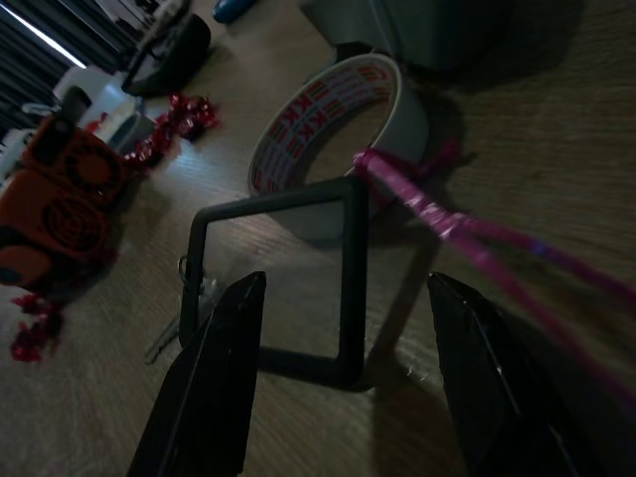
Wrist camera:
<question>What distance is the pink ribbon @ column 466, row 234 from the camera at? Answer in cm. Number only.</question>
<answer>11.0</answer>
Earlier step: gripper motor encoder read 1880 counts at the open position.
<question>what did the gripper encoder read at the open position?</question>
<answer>It read 1880 counts.</answer>
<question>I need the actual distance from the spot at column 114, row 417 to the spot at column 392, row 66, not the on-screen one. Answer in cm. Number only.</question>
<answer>21.6</answer>
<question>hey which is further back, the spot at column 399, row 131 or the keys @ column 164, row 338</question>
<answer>keys @ column 164, row 338</answer>
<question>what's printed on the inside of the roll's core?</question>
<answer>It has repeated red lettering and markings on a white background.</answer>
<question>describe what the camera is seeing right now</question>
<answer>A dim, tilted view of a wooden surface cluttered with assorted items, with two dark gripper fingers reaching in from the bottom edge.</answer>
